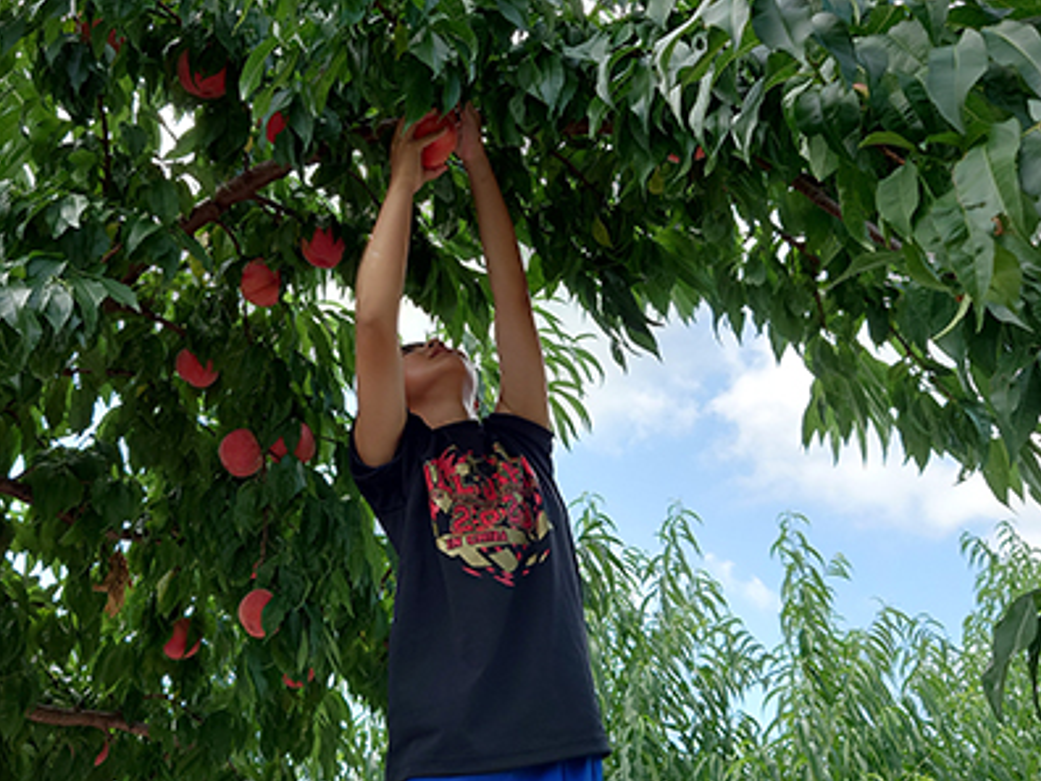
Measured across, the tree branch at column 235, row 193 comes to 3 centimetres.
In camera coordinates, the tree branch at column 235, row 193 has a depth of 249 centimetres.
The estimated depth of the navy blue t-shirt at column 482, row 603 from the camera is 200 centimetres.
